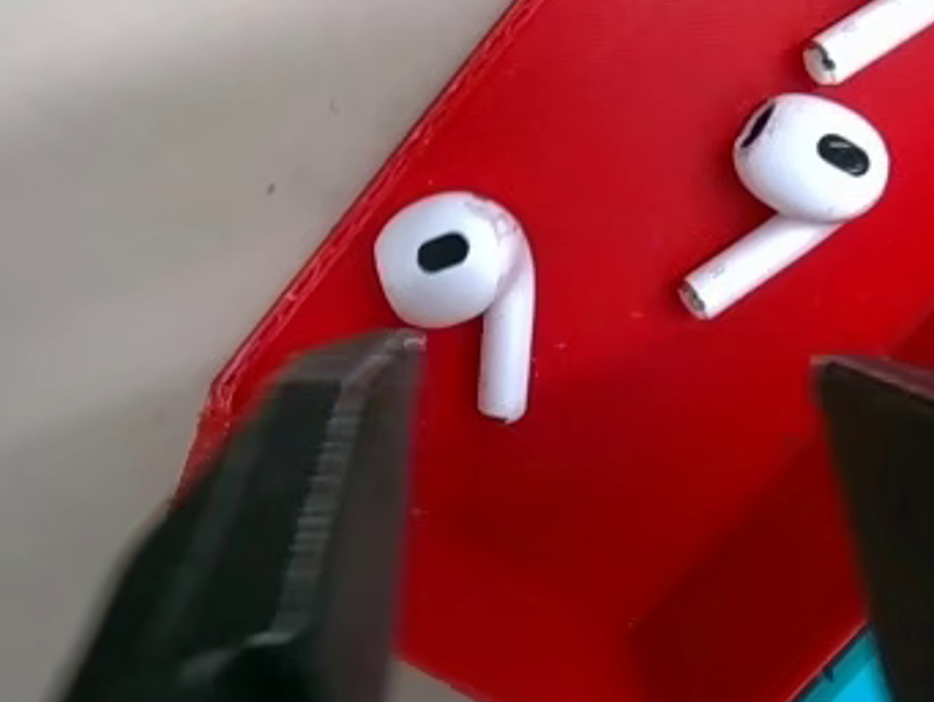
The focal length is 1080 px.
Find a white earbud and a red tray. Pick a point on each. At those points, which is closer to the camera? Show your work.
White earbud: at (454, 255), depth ≈ 13.1 cm
Red tray: at (634, 577), depth ≈ 15.9 cm
Compare the depths: 13.1 < 15.9
Closer to the camera: white earbud
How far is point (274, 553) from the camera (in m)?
0.07
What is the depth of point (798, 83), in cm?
13.9
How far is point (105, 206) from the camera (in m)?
0.13
